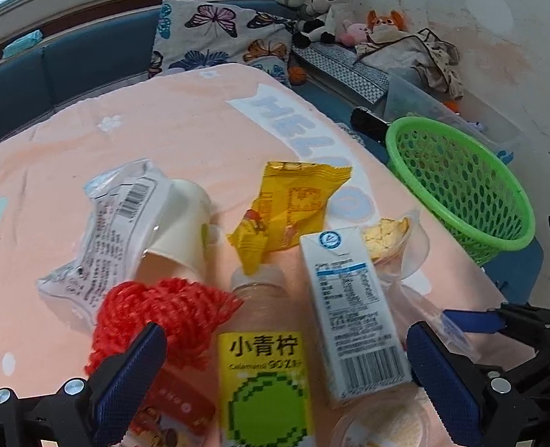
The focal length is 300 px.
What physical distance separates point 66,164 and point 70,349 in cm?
24.9

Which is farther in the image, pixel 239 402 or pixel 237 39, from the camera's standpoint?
pixel 237 39

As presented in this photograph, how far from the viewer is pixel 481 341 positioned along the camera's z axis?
0.208 metres

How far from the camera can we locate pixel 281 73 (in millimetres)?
1108

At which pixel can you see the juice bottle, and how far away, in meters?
[268,400], 0.138 meters

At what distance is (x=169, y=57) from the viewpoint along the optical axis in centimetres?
95.8

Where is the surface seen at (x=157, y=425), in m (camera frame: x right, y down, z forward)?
(-0.058, 0.097, 0.111)

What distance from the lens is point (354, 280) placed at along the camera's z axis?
16.9 cm

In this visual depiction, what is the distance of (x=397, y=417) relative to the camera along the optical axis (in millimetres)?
139

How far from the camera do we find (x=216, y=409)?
143 millimetres

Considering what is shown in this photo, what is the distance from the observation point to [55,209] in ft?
0.866

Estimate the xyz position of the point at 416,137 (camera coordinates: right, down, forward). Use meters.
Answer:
(0.239, -0.149, 0.449)

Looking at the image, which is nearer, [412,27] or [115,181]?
[115,181]

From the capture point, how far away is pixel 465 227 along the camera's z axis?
0.922 feet

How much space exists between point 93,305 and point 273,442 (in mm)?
140

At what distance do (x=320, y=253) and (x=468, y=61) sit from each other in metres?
1.064

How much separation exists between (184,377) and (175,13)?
1218 mm
